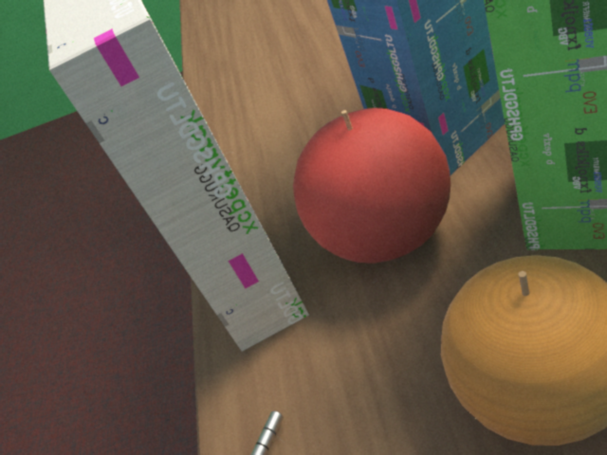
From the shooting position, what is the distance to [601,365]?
0.210 meters

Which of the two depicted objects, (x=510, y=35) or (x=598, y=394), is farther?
(x=510, y=35)

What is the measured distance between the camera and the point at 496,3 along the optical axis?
0.235 m

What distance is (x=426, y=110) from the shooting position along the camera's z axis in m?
0.345

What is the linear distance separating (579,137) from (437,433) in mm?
135

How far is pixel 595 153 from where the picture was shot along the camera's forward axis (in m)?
0.268

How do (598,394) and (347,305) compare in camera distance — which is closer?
(598,394)

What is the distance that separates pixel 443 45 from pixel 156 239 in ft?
5.166

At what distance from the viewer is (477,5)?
1.122 feet

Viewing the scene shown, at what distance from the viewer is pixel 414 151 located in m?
0.304

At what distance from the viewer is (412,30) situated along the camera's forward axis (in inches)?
12.50

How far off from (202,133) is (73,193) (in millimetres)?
2058

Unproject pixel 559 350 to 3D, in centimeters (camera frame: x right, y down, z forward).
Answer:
(8.3, 4.0, 21.0)

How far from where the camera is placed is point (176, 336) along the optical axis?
1517mm

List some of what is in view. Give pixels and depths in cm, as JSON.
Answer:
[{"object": "box", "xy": [170, 159], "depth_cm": 26.2}]

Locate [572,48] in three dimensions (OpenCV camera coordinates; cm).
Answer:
(9.9, -6.6, 23.8)

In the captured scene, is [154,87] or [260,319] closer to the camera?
[154,87]

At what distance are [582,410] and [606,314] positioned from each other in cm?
3.3
